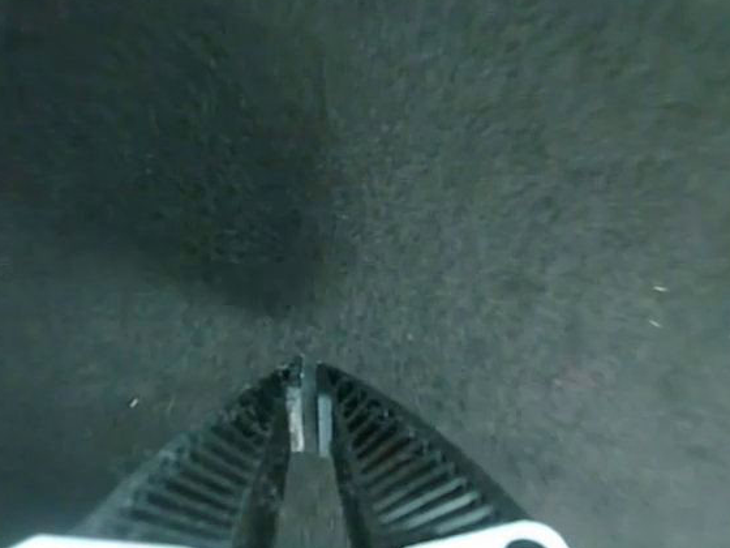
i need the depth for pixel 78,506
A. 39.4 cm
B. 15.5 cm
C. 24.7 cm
B
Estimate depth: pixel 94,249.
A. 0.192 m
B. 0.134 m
B
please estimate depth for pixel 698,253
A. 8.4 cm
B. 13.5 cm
B
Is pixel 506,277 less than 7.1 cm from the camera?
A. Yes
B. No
B
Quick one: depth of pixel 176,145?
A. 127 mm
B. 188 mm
A
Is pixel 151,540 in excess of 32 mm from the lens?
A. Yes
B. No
A
